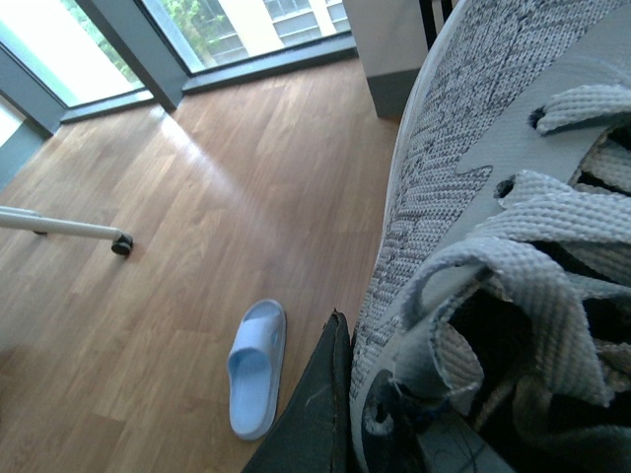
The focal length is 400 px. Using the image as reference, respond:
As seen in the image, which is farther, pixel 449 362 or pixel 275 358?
pixel 275 358

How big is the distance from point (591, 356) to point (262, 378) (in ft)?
2.039

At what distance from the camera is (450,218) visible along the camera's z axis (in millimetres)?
77

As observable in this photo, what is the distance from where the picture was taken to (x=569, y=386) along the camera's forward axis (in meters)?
0.067

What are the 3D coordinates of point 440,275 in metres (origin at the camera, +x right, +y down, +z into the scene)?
(0.020, 0.006, 0.064)

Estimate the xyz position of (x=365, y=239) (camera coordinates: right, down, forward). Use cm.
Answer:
(9.1, -0.3, 73.4)

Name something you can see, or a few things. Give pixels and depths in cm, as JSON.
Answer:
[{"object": "caster", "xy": [122, 244], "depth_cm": 101.9}]

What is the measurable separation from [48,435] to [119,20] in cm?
113.9

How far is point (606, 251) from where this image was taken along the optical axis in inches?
2.52

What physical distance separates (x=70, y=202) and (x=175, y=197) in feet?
1.707

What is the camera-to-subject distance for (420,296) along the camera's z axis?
0.212 feet

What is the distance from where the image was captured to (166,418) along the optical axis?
0.689m

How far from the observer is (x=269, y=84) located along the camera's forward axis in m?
1.313

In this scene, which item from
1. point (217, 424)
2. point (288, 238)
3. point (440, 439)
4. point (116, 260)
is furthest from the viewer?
point (116, 260)

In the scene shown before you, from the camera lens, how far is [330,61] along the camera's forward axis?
1.190 metres

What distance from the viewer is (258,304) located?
2.373 ft

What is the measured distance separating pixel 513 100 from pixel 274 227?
0.784 m

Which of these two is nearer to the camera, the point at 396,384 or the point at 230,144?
the point at 396,384
